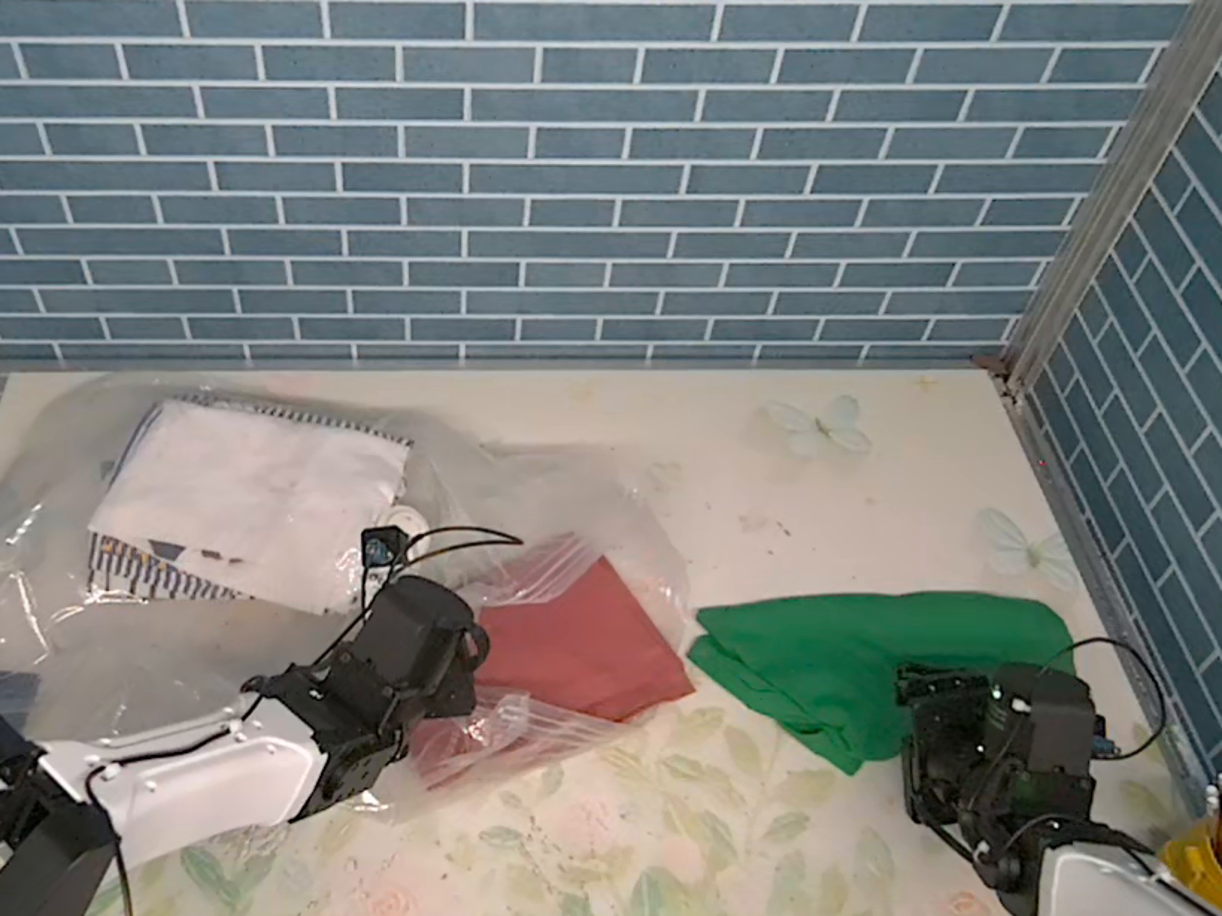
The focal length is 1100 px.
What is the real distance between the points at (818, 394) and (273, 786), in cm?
84.3
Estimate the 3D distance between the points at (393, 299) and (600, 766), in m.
0.546
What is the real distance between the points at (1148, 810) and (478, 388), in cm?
73.7
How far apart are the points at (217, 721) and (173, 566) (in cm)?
41.1
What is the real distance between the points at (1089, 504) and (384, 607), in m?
0.855
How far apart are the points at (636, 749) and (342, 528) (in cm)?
32.2
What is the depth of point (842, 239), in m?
1.136
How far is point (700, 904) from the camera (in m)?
0.860
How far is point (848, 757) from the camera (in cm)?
92.5
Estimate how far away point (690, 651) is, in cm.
99.8
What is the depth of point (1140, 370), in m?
1.069
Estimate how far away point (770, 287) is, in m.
1.185
